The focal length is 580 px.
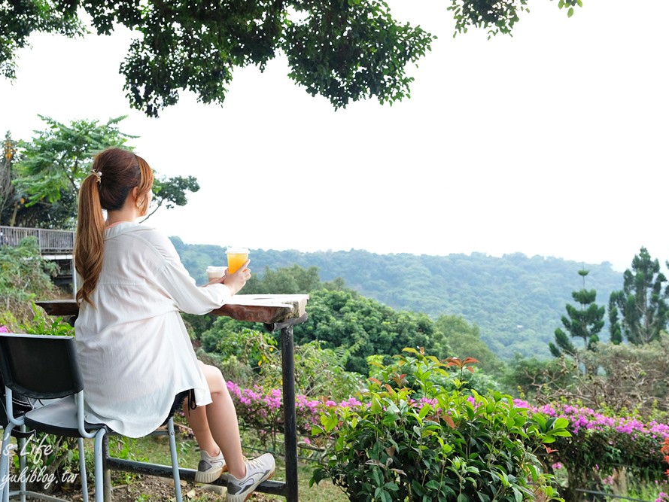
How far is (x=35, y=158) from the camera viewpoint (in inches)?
533

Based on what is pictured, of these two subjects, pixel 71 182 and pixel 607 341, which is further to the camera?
pixel 71 182

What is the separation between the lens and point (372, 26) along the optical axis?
5.95 meters

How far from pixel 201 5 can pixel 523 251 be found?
23.9 m

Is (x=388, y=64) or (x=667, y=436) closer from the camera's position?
(x=667, y=436)

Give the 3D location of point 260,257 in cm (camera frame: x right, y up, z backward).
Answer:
(-255, -24, -1985)

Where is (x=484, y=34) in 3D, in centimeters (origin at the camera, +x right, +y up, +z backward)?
(129, 186, -499)

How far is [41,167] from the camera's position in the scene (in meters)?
13.9

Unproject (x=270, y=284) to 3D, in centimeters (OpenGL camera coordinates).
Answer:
(-180, -95, -1609)

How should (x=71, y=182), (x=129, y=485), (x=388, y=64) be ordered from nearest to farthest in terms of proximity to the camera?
(x=129, y=485) < (x=388, y=64) < (x=71, y=182)

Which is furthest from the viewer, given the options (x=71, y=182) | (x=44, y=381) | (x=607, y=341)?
(x=71, y=182)

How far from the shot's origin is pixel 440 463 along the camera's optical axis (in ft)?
4.19

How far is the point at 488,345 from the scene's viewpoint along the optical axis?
18.0 metres

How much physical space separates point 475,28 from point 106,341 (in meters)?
4.65

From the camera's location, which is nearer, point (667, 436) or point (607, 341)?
point (667, 436)

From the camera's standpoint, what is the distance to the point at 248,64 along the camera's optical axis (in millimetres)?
5898

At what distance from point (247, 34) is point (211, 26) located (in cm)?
47

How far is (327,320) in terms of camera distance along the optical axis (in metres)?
10.3

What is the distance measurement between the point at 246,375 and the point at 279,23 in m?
3.42

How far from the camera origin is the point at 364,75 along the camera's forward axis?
6.08m

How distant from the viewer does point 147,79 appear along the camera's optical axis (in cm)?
591

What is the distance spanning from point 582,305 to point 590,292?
1.15 feet

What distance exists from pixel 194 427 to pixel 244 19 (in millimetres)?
4834
